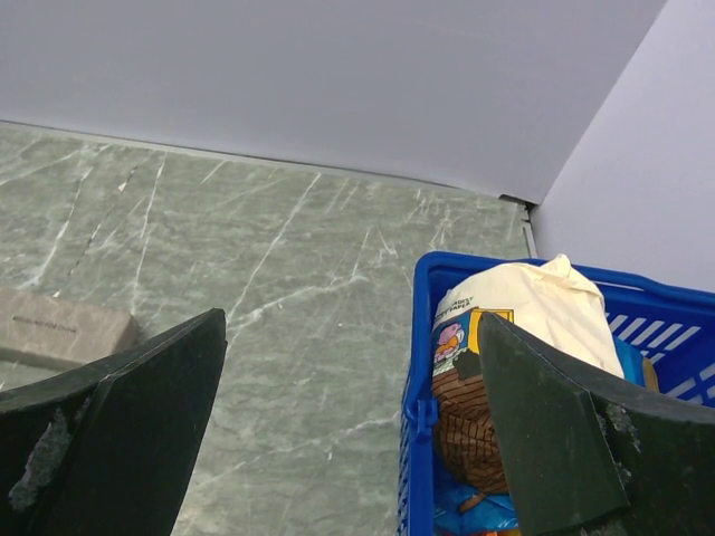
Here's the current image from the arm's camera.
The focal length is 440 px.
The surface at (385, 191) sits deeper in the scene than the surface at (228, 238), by 99 millimetres.
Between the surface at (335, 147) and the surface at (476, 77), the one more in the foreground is the surface at (476, 77).
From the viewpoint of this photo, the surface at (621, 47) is 537 millimetres away.
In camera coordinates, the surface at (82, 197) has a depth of 606 millimetres.
